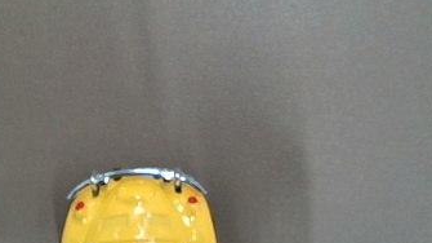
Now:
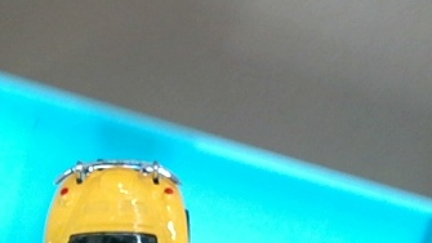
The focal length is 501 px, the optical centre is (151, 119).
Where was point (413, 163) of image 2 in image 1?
out of view
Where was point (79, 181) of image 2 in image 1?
moved
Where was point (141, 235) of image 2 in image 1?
moved
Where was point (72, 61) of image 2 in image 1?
out of view
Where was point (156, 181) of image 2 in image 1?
moved
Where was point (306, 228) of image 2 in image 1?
out of view
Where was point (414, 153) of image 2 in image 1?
out of view
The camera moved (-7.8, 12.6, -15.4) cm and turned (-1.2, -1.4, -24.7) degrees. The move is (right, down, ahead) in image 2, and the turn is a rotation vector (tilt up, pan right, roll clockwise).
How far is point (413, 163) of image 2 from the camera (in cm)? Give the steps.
Same point in image 1: out of view, so can't triangulate
Depth ~ 31.3 cm
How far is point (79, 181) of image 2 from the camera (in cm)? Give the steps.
Same point in image 1: it moved, so can't triangulate
Depth ~ 16.2 cm
